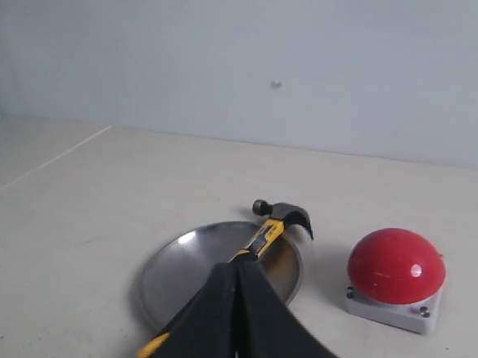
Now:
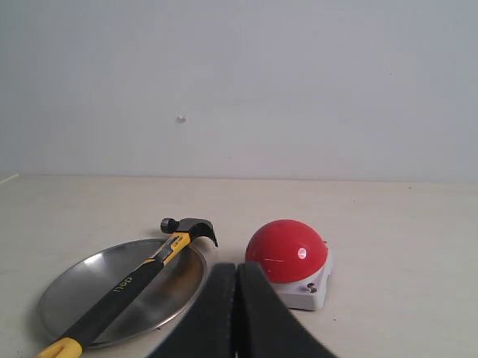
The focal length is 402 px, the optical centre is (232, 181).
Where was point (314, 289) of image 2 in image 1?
[427, 314]
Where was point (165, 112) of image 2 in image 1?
[259, 80]
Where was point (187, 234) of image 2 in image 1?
[281, 223]
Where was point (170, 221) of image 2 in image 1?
[263, 203]
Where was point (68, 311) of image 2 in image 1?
[165, 292]
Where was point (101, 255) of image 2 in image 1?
[194, 234]
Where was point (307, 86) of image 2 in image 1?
[429, 59]
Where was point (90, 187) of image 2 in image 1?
[180, 152]
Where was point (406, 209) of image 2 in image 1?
out of view
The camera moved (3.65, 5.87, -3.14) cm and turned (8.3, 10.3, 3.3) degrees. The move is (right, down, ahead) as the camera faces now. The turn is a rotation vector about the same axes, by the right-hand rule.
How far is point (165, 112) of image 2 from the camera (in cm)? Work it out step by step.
Same point in image 1: (259, 80)
Lens distortion: small
With the camera's turn undone = (259, 80) rotated by (-8.3, -10.3, -3.3) degrees = (183, 141)
Shift in y = 141 - 112 = 29 px
Pixels from centre = 141 - 181 = -40 px
Depth = (focal length · move down - pixels from centre · move ahead) / shift = (402 · 5.87 - (-40) · (-3.14)) / 29 = (2359.74 - 125.6) / 29 = 2234.14 / 29 = 77.0 cm
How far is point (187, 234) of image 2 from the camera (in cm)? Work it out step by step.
Same point in image 1: (281, 223)
Lens distortion: small
With the camera's turn undone = (281, 223) rotated by (-8.3, -10.3, -3.3) degrees = (213, 282)
Shift in y = 282 - 234 = 48 px
Pixels from centre = 282 - 181 = 101 px
Depth = (focal length · move down - pixels from centre · move ahead) / shift = (402 · 5.87 - 101 · (-3.14)) / 48 = (2359.74 - (-317.14)) / 48 = 2676.88 / 48 = 55.8 cm
